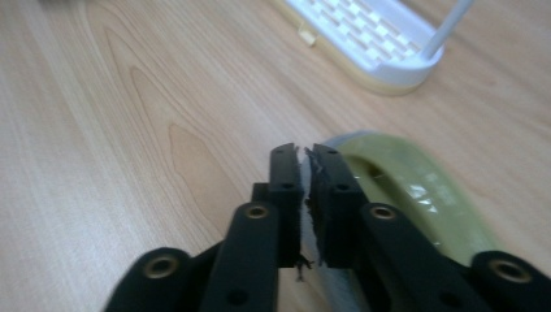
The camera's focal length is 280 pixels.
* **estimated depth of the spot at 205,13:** 0.234 meters
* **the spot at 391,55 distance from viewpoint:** 0.209 meters
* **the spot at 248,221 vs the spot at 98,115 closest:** the spot at 248,221
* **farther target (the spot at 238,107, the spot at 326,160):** the spot at 238,107
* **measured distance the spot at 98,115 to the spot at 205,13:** 0.121 meters
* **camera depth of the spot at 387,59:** 0.207 meters
